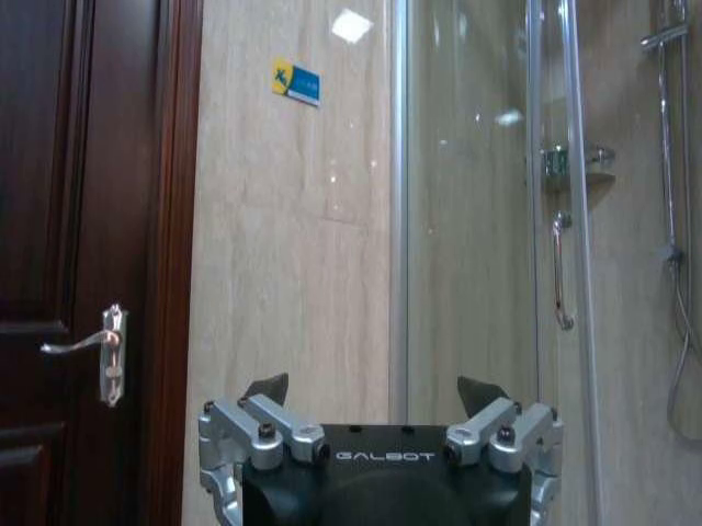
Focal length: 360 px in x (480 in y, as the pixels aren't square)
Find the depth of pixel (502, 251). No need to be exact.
71 centimetres.
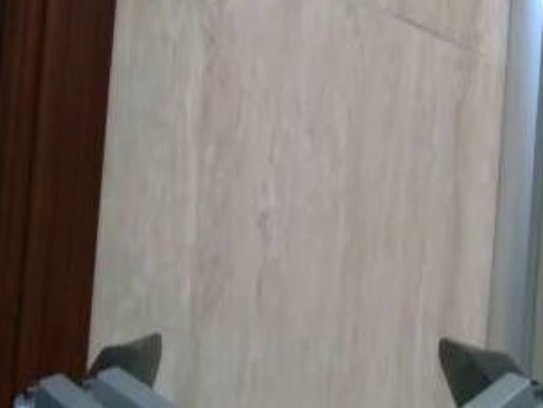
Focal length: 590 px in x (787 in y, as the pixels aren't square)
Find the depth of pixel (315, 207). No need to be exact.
50 centimetres.
